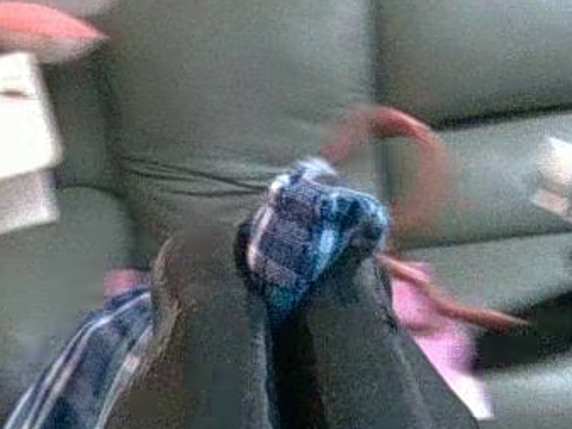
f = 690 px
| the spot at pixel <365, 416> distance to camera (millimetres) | 62 |
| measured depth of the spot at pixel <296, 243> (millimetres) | 75 |
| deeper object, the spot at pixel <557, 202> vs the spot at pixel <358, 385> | spot at pixel <557, 202> |
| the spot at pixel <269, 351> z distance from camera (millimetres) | 69 |
